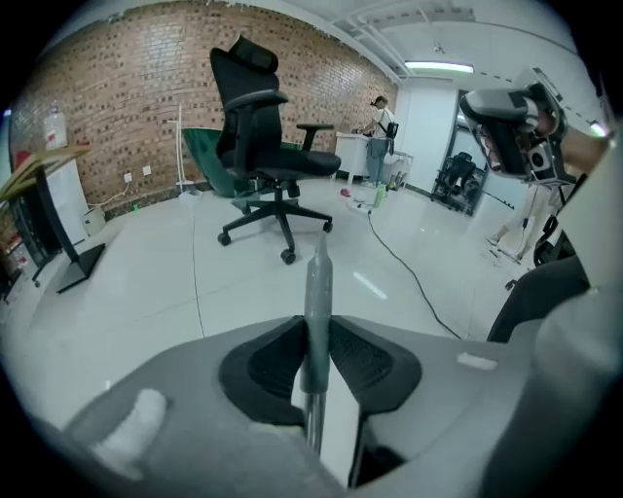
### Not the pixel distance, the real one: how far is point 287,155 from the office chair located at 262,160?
0.11m or so.

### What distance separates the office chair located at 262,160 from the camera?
I'd estimate 0.48m.

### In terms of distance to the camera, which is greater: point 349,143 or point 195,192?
Point 349,143 is farther.

